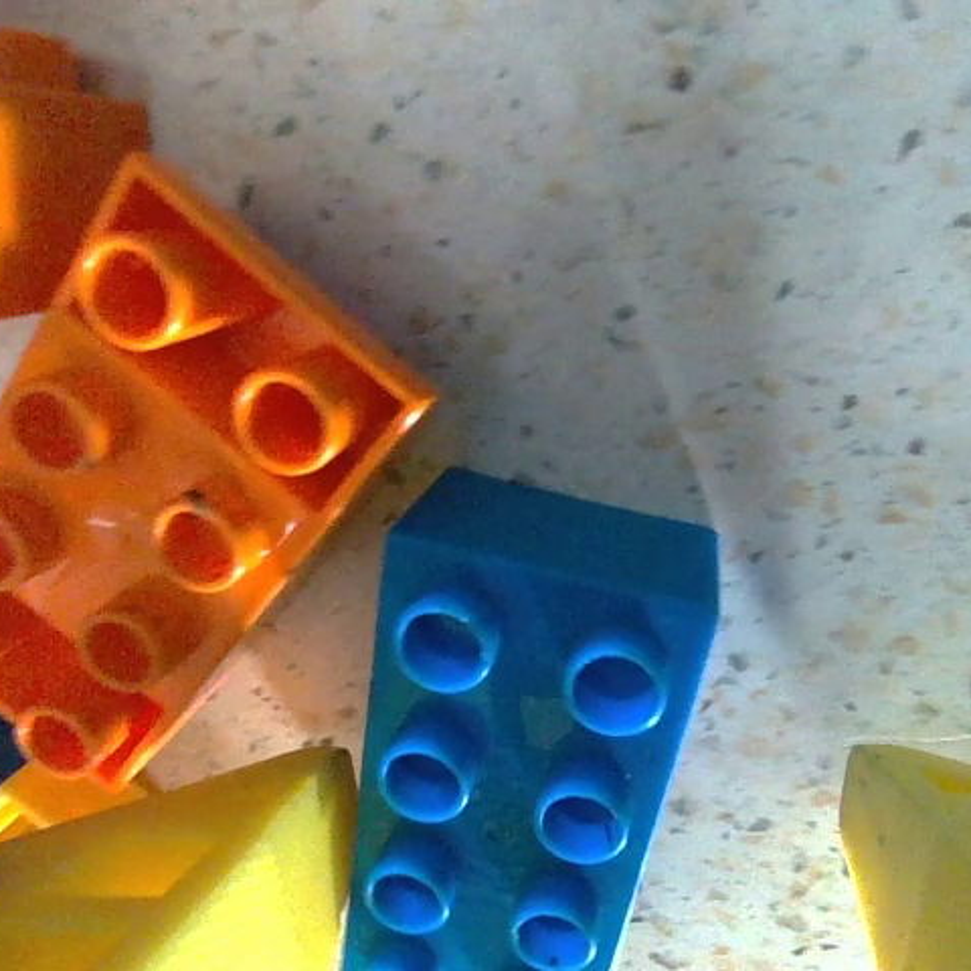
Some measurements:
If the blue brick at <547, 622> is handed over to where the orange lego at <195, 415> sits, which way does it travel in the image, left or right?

left

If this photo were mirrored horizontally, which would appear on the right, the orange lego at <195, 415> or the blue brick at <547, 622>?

the orange lego

